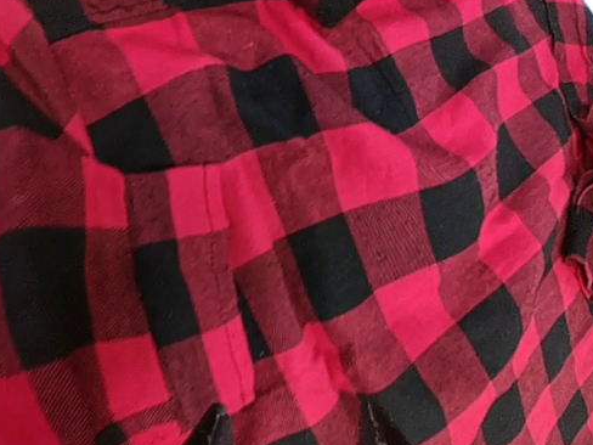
The range from the camera to the point at (77, 95) is 14.0 centimeters.
Measured from the camera, the point at (422, 327) is 20.0 centimeters away.
Measured from the camera, the point at (207, 167) is 16.2 centimeters away.
Out of the point at (343, 393) and the point at (479, 0), the one further from the camera is the point at (479, 0).
The estimated distance from the point at (446, 333) to the point at (387, 203) is 7.7 centimeters.
The z-distance from the camera to the point at (387, 203) is 19.5 centimeters.
The estimated depth of the point at (446, 333) from the camera is 20.4 centimeters.
From the point at (207, 167) to the point at (343, 393) it is 11.8 centimeters.
